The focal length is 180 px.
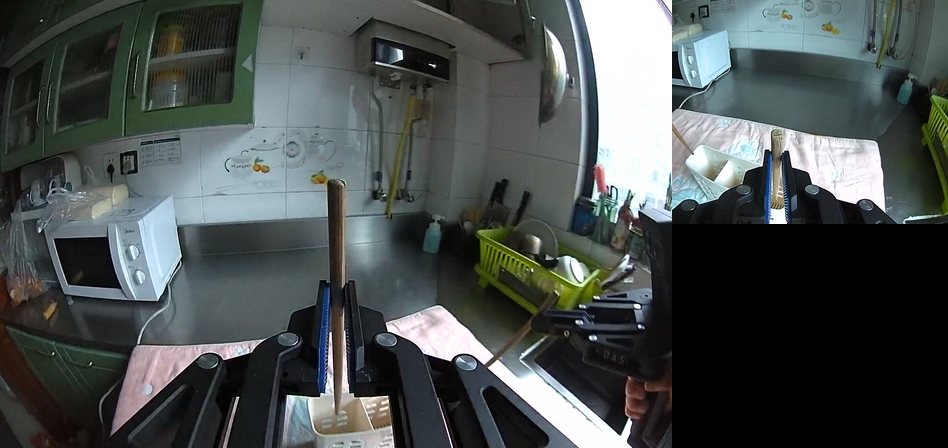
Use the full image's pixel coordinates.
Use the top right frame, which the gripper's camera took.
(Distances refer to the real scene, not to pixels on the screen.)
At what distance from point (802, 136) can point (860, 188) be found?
24.1 centimetres

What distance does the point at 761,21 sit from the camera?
895 millimetres

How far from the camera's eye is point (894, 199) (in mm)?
417

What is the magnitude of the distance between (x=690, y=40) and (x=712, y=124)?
47.6 cm

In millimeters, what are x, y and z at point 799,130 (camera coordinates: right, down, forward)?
(-34, 62, 609)

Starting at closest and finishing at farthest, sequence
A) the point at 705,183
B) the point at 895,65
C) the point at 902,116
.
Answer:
the point at 705,183 → the point at 902,116 → the point at 895,65

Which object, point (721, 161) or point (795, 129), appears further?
point (795, 129)

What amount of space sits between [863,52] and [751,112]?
696 millimetres

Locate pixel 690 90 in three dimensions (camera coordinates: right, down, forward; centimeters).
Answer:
(-60.1, -11.3, 75.1)

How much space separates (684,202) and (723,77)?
97.9 cm

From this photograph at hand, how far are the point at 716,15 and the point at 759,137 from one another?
859 mm

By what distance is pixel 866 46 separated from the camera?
0.92m

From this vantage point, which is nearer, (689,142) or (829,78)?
(689,142)

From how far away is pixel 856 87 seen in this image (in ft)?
3.10

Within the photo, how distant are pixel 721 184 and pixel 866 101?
2.398ft

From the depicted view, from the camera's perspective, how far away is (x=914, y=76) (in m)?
0.80

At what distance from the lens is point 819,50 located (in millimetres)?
972

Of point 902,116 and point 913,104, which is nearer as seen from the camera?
point 902,116

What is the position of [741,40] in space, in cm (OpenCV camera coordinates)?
(-40.7, -44.4, 96.4)

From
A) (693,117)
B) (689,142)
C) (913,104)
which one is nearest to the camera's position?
(689,142)

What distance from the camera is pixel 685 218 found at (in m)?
0.05

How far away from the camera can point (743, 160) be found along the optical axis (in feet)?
0.95

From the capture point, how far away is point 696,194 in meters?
0.34
